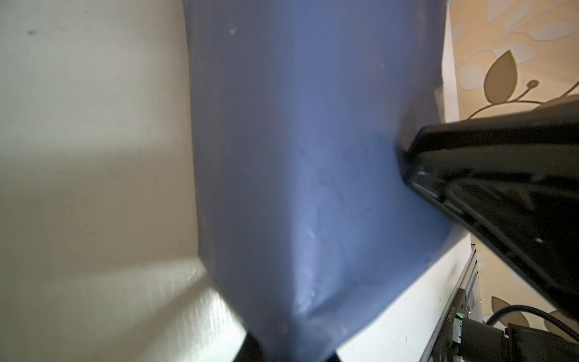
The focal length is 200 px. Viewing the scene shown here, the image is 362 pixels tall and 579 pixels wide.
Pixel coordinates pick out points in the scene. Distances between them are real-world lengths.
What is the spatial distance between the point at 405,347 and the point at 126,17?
1.244 ft

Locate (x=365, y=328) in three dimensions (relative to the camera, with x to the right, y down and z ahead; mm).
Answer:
(77, 136, 197)

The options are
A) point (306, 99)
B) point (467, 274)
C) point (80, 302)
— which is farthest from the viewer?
point (467, 274)

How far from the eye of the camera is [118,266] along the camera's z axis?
82 millimetres

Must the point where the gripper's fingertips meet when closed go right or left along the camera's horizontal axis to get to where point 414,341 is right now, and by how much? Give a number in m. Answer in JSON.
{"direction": "right", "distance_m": 0.171}

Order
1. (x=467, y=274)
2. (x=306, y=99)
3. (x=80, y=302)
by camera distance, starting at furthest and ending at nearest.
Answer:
(x=467, y=274) → (x=80, y=302) → (x=306, y=99)

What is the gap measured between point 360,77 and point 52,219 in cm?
11.3

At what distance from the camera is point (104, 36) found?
8.1cm

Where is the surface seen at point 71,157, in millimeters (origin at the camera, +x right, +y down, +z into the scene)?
(-79, -8, 73)

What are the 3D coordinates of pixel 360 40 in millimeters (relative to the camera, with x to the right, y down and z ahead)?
(22, -40, 61)

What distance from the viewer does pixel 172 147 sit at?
0.094m

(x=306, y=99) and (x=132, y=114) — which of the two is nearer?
(x=306, y=99)

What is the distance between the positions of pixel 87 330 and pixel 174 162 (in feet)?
0.221

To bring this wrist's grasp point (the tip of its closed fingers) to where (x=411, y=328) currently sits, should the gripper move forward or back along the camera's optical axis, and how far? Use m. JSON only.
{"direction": "forward", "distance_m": 0.173}

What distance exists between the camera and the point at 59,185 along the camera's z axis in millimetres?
72

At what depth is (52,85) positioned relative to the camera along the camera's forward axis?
71mm

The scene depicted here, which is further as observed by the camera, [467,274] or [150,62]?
[467,274]

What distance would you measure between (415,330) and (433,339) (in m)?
0.078

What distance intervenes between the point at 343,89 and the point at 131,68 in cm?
9.0

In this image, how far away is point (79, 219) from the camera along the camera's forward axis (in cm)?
7.5

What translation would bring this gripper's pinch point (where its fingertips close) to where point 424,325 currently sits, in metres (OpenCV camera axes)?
(0.203, 0.150, 0.202)

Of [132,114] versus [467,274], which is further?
[467,274]

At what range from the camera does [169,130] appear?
93 millimetres

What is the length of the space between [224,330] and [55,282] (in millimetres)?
75

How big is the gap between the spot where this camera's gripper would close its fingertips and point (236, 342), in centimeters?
4.9

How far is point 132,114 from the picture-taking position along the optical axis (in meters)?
0.085

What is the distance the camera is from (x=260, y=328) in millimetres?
65
